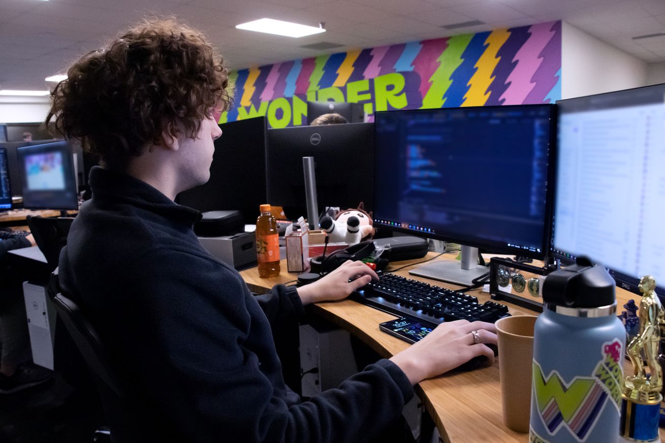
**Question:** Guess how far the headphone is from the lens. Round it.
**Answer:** 1.8m

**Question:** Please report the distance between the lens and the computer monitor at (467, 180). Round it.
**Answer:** 1.6m

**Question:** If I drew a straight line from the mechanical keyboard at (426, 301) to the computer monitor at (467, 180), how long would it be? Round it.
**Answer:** 0.4m

